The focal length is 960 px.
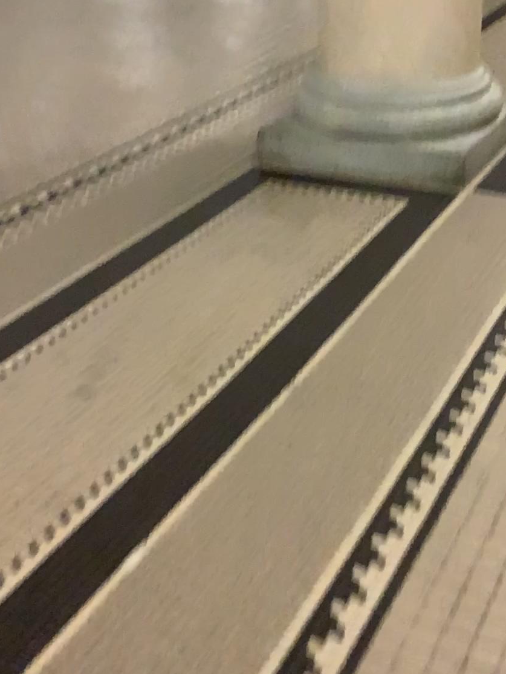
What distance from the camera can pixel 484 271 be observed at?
2.42m

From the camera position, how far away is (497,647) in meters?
1.35

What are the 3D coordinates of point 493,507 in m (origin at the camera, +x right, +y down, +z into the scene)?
(0.41, 0.29, 1.62)

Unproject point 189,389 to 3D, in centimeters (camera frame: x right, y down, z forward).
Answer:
(-13, 11, 200)

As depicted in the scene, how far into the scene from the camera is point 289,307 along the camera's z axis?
2303 millimetres

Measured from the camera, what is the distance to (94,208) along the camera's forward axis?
2919mm

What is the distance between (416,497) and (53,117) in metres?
2.67

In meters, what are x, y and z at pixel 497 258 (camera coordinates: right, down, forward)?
(0.64, -0.21, 2.48)

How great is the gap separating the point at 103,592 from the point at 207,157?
2.05 metres

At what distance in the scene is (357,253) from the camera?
2559 mm

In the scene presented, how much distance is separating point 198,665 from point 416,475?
21.5 inches

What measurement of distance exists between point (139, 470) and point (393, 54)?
1.74 m

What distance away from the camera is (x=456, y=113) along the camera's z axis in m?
2.98

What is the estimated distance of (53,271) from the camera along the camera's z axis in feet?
8.32

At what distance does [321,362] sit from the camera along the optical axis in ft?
6.82

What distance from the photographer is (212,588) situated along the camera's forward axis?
150 cm
